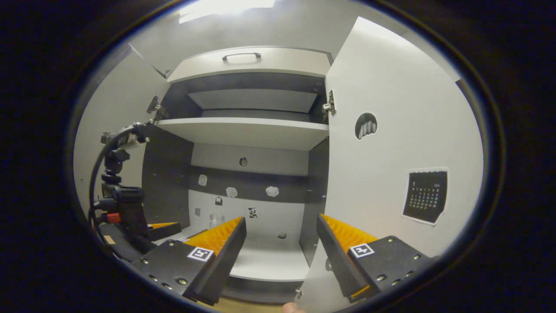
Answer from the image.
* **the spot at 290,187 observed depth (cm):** 54.6
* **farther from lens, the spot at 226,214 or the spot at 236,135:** spot at 226,214
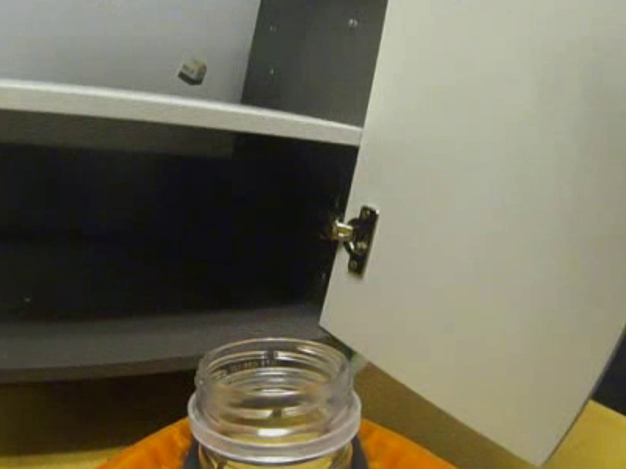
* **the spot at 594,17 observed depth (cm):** 22.6
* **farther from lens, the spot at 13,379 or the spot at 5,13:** spot at 5,13
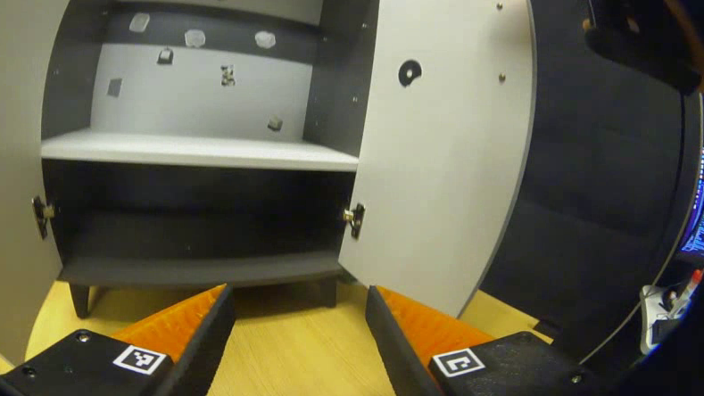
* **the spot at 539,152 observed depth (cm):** 89.5
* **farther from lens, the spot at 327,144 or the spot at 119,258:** spot at 327,144
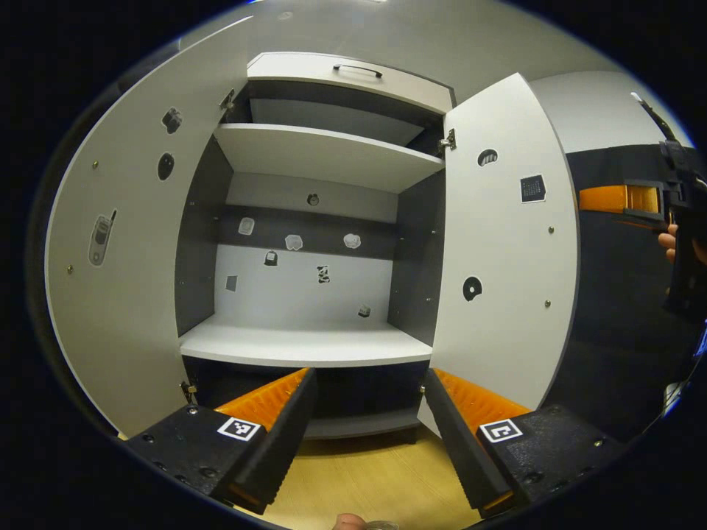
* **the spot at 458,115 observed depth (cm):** 36.7
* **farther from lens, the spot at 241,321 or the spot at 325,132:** spot at 241,321
